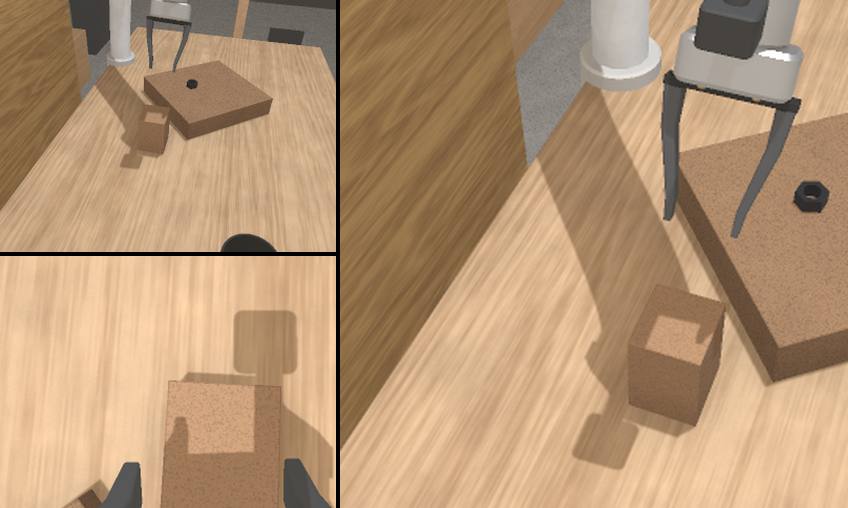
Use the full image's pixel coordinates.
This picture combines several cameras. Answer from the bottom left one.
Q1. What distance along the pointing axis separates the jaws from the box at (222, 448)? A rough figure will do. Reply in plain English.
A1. Approx. 9 centimeters.

